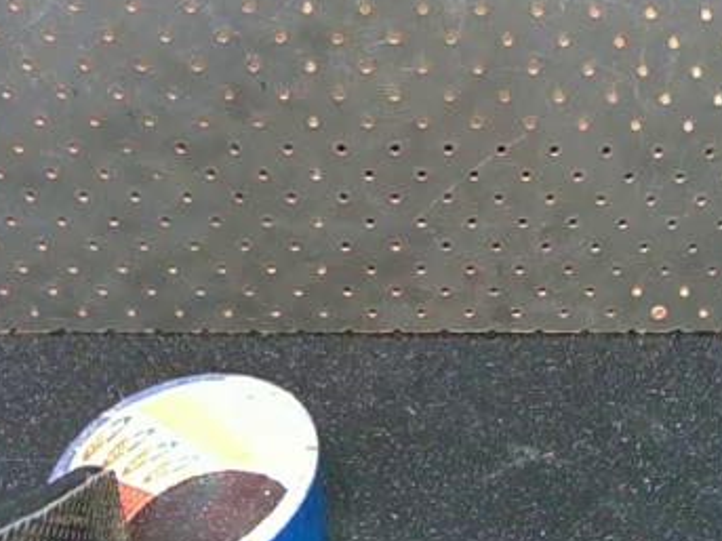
Would tapping the tape roll located at (207, 441) from the right move it closer to the middle of the image?
A) yes
B) no
B)
Which half of the frame is the worse place to drop a tool that must not touch the part of the pegboard located at (175, 104), left or right?
A) right
B) left
B)
Suppose the picture is rotated 360 degrees. Which side of the gripper would the tape roll located at (207, 441) then be on, right or left?
A) right
B) left
B)
